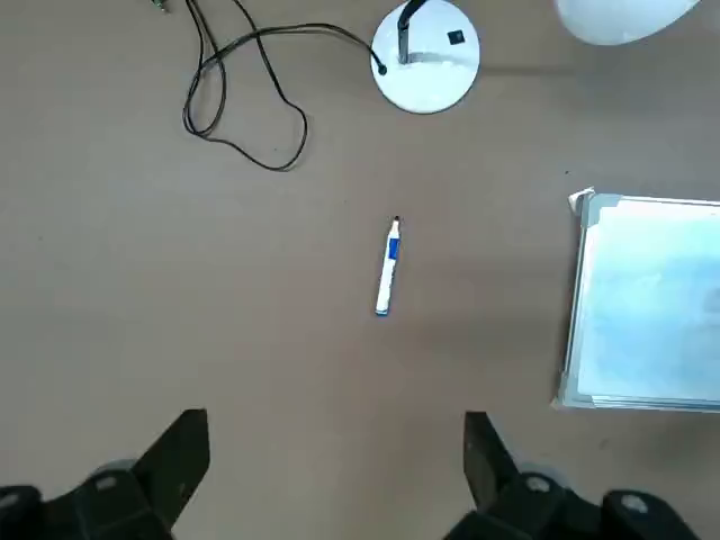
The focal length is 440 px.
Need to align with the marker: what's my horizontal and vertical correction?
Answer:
34 millimetres to the right, 9 millimetres up
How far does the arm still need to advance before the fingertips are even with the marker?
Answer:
approx. 443 millimetres
